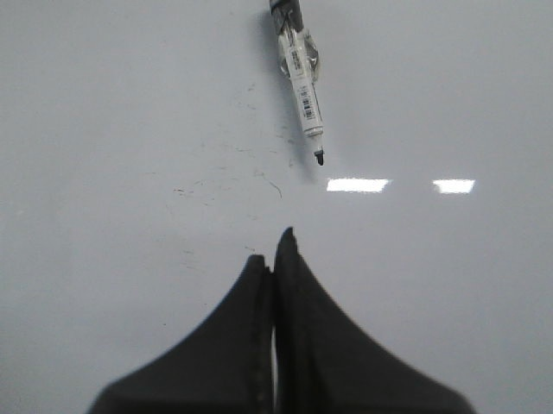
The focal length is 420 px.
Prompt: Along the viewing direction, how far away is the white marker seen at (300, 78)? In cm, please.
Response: 30.0 cm

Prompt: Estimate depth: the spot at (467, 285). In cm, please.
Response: 31.0 cm

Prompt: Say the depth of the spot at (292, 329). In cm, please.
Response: 8.7 cm

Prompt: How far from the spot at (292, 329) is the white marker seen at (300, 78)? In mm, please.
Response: 238 mm

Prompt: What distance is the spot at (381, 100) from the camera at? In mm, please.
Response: 322 mm

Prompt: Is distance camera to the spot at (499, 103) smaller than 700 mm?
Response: yes

